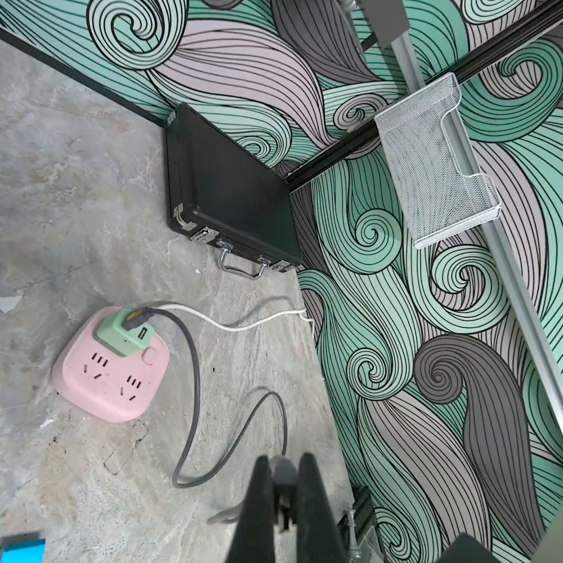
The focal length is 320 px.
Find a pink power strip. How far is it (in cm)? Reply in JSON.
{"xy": [110, 378], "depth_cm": 32.5}
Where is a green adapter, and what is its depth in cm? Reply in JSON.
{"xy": [123, 332], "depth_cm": 30.5}
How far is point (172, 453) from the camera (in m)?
0.382
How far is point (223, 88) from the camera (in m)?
0.571
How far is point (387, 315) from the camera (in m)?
0.716
